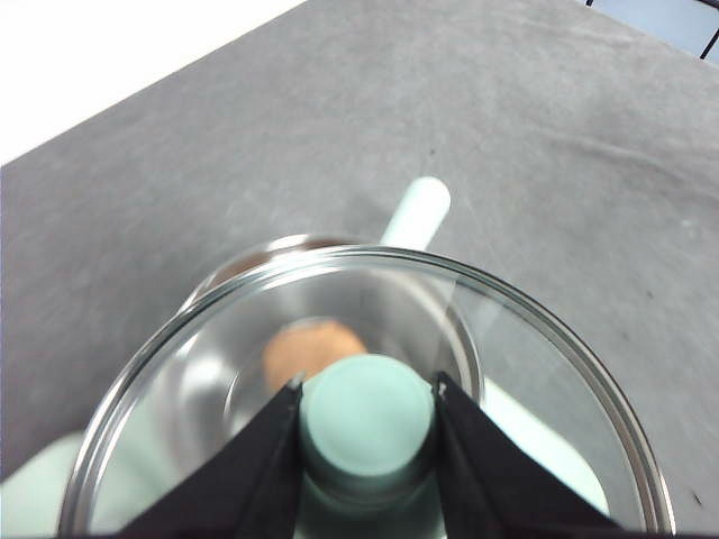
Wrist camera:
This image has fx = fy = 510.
Is the breadth of the mint-green knob located at <367, 407> smaller than 1.1 cm? Return a boolean.
False

Report the depth value at the lid located at <428, 311>.
Roughly 17.8 cm

What's the range from the camera to the mint-green knob located at <367, 407>?
Roughly 10.6 cm

